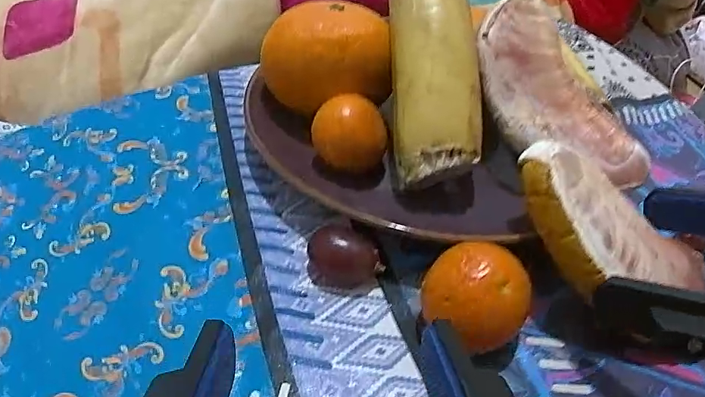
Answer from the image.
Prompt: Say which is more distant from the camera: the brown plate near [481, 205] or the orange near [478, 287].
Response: It's the brown plate.

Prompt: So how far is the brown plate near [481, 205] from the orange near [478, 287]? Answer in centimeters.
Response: About 6 cm, straight-line.

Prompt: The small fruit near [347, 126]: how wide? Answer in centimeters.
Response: About 3 cm, judging by the image.

